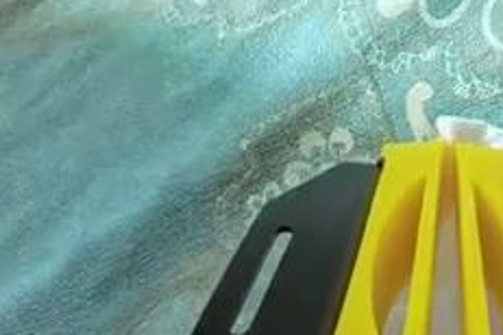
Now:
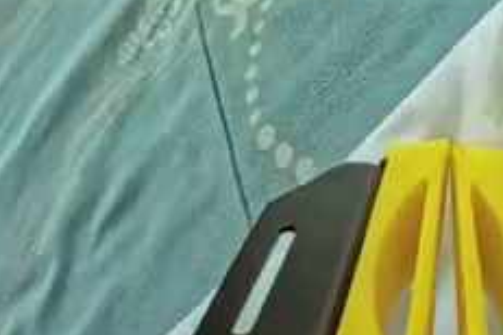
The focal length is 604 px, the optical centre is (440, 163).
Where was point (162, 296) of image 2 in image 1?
out of view
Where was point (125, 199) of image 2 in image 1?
out of view
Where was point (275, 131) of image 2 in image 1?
out of view
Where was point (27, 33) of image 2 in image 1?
[33, 82]
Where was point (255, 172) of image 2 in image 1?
out of view
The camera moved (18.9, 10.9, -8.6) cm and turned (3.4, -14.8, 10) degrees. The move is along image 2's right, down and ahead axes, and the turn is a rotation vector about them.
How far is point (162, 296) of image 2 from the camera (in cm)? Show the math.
In image 1: out of view, so can't triangulate
Depth ≈ 26.6 cm
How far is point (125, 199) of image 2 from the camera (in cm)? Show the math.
In image 1: out of view, so can't triangulate
Depth ≈ 29.7 cm
